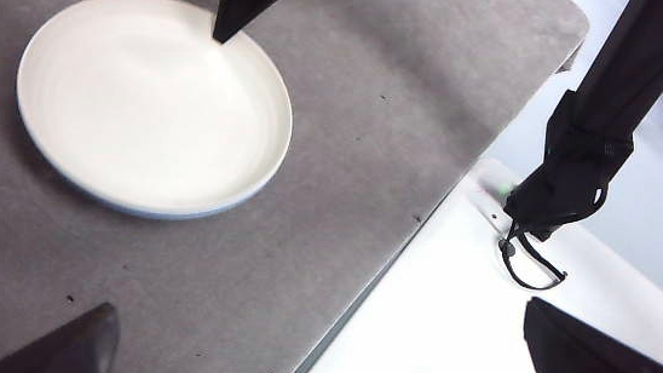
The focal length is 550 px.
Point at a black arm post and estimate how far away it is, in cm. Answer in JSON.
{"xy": [595, 119], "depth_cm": 49.5}
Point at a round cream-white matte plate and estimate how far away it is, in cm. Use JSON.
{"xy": [165, 121], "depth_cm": 48.8}
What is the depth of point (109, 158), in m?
0.451
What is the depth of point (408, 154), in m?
0.609
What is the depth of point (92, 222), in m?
0.430
